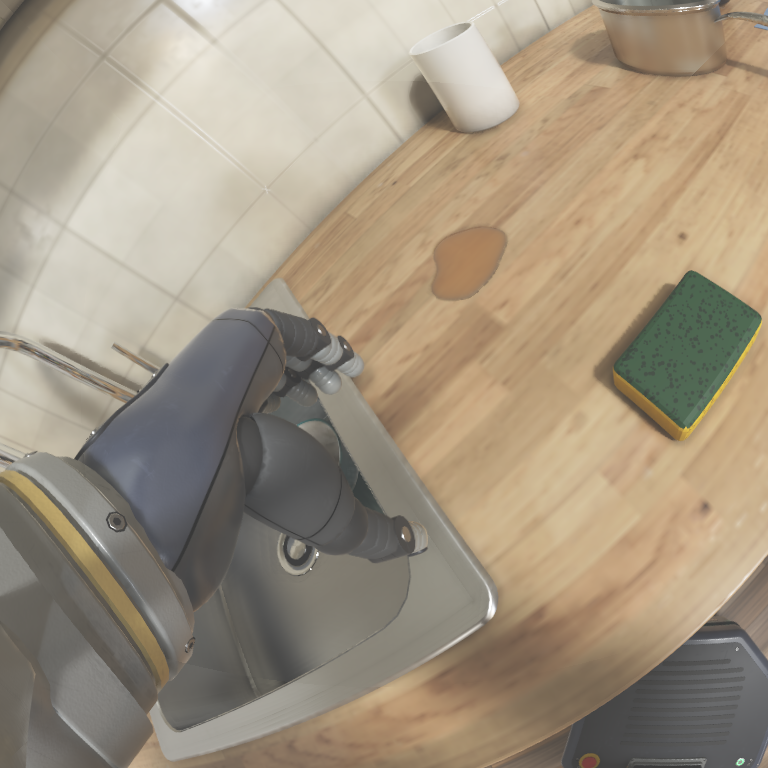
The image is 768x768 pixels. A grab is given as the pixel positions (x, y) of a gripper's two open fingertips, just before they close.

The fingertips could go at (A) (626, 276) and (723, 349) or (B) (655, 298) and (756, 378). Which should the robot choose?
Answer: B

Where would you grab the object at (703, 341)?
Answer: [[640, 323], [737, 399]]

